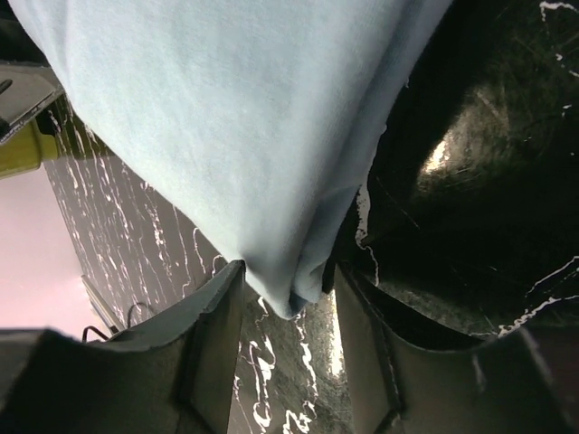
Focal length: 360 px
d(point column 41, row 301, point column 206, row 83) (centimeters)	91
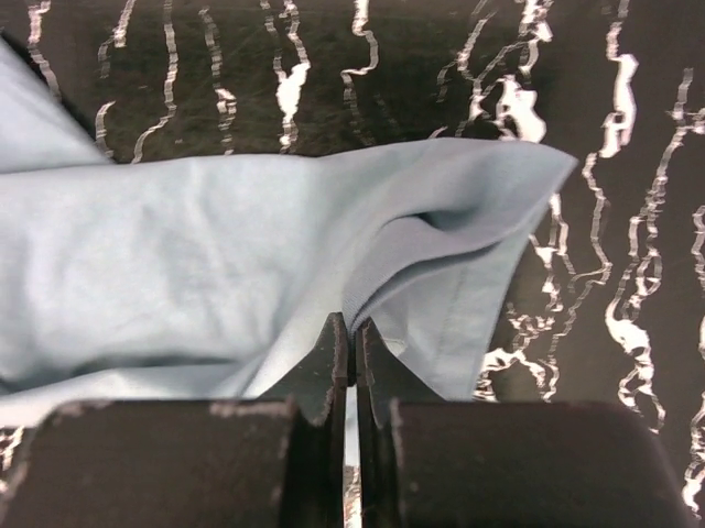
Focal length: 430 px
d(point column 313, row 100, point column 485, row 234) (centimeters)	12
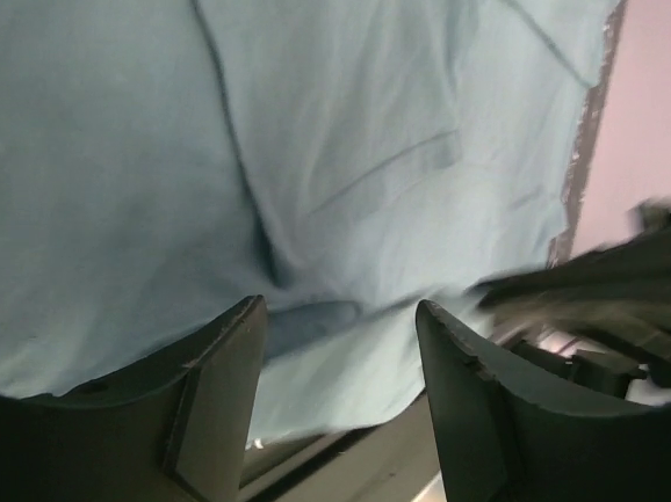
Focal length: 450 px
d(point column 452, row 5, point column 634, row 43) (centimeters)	61
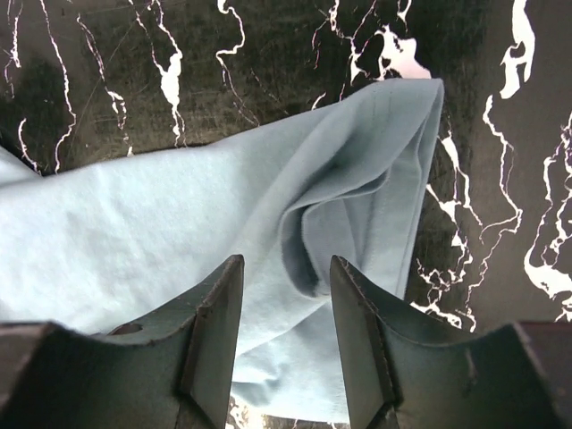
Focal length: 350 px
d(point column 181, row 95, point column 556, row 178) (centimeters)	21
